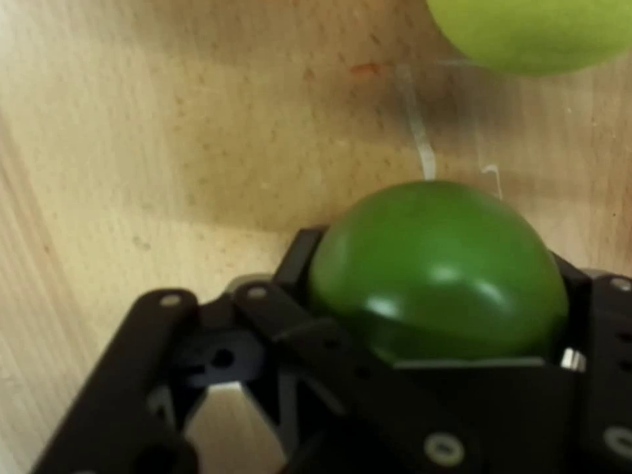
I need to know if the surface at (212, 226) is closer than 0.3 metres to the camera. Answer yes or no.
yes
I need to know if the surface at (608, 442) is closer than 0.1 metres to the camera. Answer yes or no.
yes
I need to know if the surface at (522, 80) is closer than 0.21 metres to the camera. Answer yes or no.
yes
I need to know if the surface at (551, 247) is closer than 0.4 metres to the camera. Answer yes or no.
yes
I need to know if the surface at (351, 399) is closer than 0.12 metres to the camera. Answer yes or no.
yes
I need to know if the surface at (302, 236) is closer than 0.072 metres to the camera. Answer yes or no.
no
